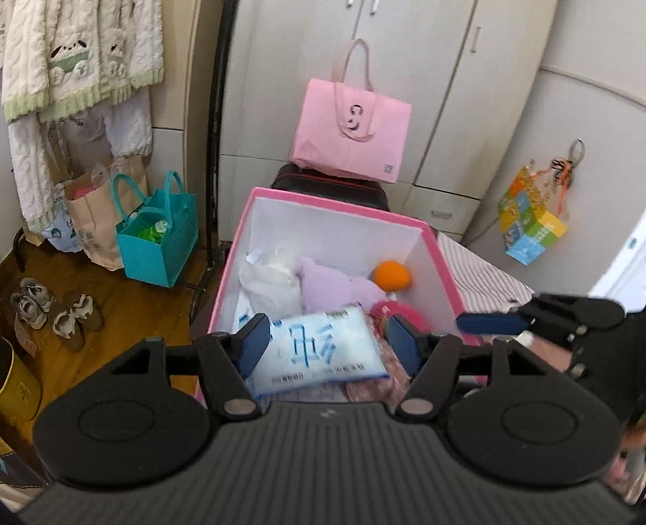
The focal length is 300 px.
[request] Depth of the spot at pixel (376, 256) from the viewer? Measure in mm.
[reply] I'd say 367 millimeters.
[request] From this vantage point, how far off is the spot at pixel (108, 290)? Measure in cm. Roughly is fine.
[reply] About 99 centimeters.
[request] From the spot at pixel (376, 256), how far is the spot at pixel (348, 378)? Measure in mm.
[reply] Somewhere around 166 millimeters.
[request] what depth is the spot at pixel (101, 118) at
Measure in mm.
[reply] It's roughly 828 millimeters from the lens.
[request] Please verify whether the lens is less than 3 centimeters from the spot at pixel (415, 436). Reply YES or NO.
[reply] NO
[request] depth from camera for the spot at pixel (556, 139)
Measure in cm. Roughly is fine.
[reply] 75 centimeters or so.
